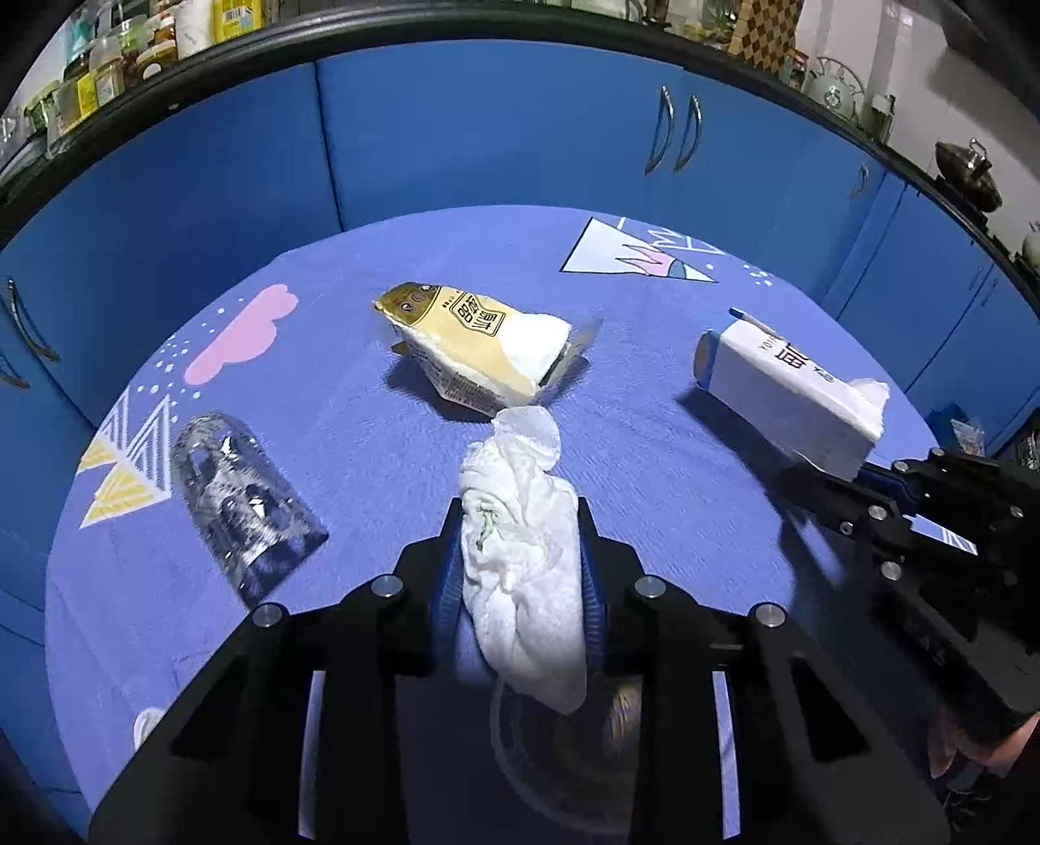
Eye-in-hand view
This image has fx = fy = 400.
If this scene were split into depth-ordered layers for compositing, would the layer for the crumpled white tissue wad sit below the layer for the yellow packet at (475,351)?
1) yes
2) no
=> 2
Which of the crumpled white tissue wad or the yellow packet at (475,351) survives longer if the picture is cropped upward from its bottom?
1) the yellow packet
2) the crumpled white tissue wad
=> 1
